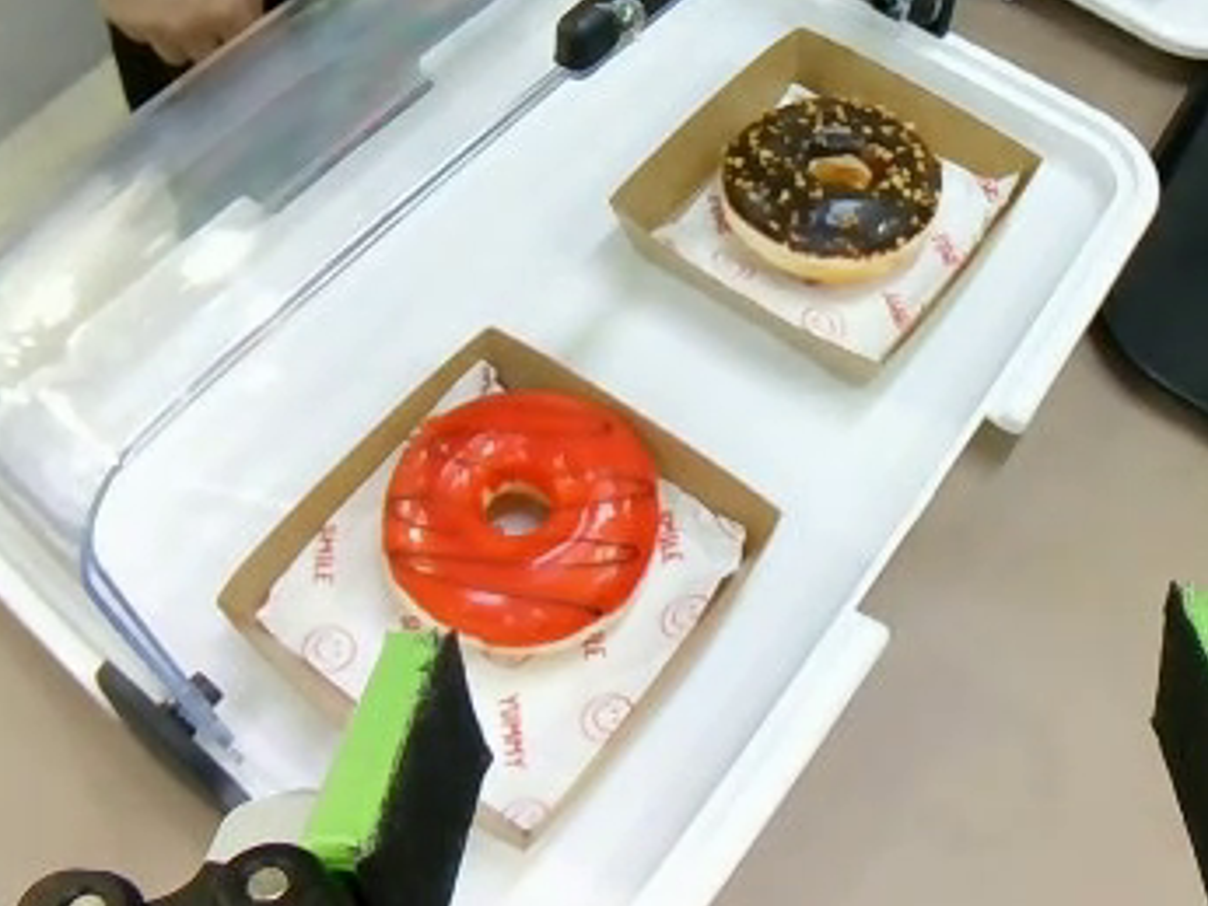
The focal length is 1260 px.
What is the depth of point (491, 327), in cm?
45.1
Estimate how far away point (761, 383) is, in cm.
48.8
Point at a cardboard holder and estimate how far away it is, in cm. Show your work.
Position in the image: (803, 57)
Endpoints: (693, 116), (966, 279)
Size in pixels = sqrt((966 - 693)**2 + (279 - 116)**2) = 318 px
Real size ~ 13.5 cm
Depth = focal length * real size / size in pixels = 1260 * 13.5 / 318 = 53.5 cm
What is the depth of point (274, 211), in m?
0.32
